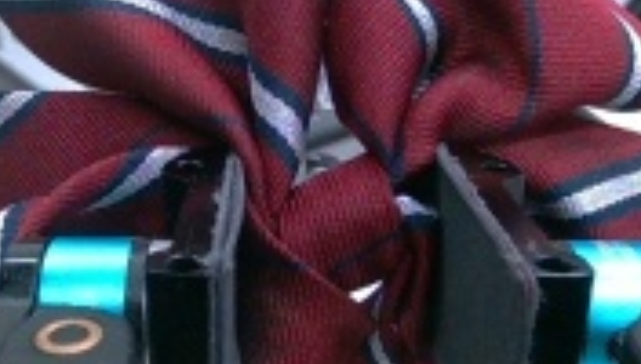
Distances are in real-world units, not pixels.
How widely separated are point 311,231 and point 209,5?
0.031 metres

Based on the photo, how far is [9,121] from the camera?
0.347 ft

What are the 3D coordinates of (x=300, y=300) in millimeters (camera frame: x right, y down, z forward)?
(-3, 14, 94)

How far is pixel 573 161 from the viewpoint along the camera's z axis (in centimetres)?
10.1

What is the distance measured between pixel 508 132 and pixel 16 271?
6.1 cm

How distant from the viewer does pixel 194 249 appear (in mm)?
76

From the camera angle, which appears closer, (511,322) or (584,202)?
(511,322)

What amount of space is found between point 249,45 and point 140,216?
25mm

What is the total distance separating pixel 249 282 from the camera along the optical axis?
95 mm

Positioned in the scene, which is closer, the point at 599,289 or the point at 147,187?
the point at 599,289

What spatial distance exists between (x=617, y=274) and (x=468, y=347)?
0.060 feet

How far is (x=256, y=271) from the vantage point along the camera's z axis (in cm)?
9.4

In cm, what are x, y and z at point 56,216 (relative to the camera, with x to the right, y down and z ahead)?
(-3.3, 0.4, 9.5)

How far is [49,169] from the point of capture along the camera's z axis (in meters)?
0.106

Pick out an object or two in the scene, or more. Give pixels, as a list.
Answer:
- striped tie (307, 12)

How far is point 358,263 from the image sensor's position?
0.333 ft

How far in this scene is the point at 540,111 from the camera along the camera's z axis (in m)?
0.101
